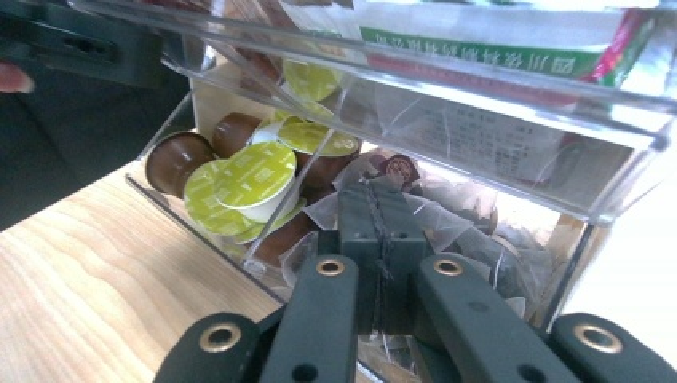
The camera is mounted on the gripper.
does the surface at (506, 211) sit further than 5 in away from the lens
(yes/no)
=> yes
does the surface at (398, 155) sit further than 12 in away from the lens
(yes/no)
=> no
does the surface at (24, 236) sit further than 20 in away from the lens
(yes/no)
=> no
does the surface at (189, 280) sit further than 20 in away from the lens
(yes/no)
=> no
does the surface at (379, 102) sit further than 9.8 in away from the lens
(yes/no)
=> no
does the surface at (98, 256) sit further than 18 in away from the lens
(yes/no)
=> no
